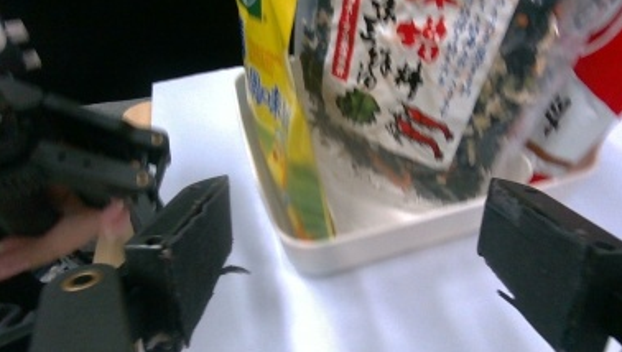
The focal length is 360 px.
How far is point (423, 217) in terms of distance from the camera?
0.210 metres

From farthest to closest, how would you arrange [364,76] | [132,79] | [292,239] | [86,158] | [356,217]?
[132,79]
[356,217]
[364,76]
[292,239]
[86,158]

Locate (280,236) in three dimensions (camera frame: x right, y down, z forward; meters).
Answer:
(-0.017, 0.035, 0.206)

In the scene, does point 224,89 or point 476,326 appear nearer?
point 476,326

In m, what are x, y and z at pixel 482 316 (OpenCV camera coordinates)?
(0.107, 0.087, 0.217)

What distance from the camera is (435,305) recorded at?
0.224 m

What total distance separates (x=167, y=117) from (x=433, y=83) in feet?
0.954

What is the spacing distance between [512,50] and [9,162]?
0.771 feet

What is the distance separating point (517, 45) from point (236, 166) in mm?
236

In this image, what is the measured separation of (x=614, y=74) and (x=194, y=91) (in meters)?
0.380

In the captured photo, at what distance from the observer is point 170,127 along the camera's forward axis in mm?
375

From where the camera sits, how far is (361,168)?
0.884 ft

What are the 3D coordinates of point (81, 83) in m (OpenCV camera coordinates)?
(-0.756, -0.307, 1.199)

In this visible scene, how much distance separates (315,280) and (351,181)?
3.29 inches

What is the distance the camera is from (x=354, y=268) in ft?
0.805

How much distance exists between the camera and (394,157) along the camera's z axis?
0.244 metres

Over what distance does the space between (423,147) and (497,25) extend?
0.260ft

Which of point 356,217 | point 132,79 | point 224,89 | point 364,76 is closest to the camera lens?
point 364,76

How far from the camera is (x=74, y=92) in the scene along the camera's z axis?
1219 mm

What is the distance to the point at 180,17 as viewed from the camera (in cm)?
111.8

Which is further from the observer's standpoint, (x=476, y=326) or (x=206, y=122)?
(x=206, y=122)

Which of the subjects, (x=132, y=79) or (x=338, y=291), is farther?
(x=132, y=79)

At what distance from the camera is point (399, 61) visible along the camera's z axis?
208 mm
